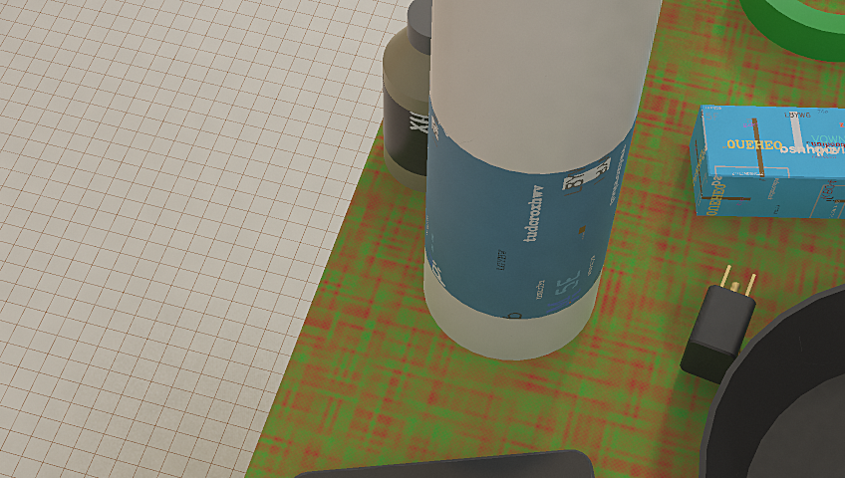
Q1. For the log: distance between the charger at pixel (x=718, y=331) and the surface at (x=403, y=14)? Give it in m.
A1. 1.372

Q2. Is the charger at pixel (x=718, y=331) or is the surface at (x=203, y=71) the farther one from the camera?
A2. surface at (x=203, y=71)

Q3. Given the surface at (x=441, y=171) and the surface at (x=371, y=80), return the one farther from the camera.
A3. surface at (x=371, y=80)

Q4. Report the depth value at the surface at (x=537, y=259). Give it in m.
A4. 0.630

Q5. Which one is less deep in the scene, the surface at (x=403, y=14) or the surface at (x=465, y=467)?
A5. surface at (x=465, y=467)

Q6. What's the range from the camera to the surface at (x=711, y=215)? Give it in m.
A6. 0.755

Q7. How far apart are the surface at (x=537, y=259) and the surface at (x=371, y=80) in real space, point to point? Give it in m.
A7. 1.323

